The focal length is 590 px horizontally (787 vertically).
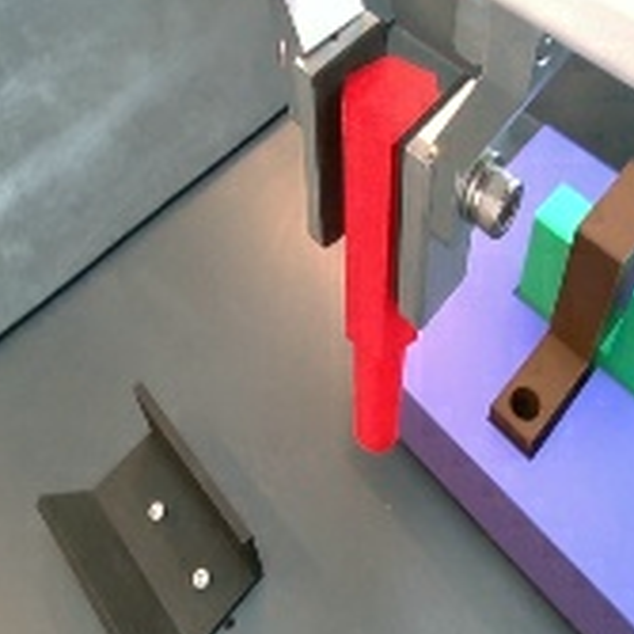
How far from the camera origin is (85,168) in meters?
0.526

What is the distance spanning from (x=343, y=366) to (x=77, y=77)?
0.298m

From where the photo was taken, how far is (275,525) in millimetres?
397

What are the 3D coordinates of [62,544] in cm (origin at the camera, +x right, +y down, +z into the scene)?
(-15.7, 10.6, 36.6)

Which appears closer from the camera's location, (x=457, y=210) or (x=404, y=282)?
(x=457, y=210)

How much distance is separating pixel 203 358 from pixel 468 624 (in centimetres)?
24.7

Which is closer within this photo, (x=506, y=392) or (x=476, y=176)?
(x=476, y=176)

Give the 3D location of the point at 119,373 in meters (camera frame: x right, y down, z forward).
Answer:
(-0.154, 0.034, 0.470)

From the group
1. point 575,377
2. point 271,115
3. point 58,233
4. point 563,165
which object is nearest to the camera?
point 575,377

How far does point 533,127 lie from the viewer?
569mm

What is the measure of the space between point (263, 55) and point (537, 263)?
336mm

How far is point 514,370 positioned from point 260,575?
19.3 cm

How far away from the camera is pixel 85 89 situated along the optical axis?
0.530 metres

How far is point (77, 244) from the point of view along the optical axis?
1.708 ft

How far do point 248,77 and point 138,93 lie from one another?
0.106 meters

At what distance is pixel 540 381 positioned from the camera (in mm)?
361

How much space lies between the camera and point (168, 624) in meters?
0.361

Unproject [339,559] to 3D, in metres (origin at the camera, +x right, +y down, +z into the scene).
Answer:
(0.015, 0.120, 0.382)

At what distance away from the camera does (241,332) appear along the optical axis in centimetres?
48.1

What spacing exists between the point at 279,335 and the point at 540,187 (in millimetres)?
222

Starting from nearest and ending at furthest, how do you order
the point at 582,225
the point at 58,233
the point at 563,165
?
1. the point at 582,225
2. the point at 563,165
3. the point at 58,233

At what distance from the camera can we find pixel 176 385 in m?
0.460

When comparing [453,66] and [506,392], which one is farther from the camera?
[453,66]
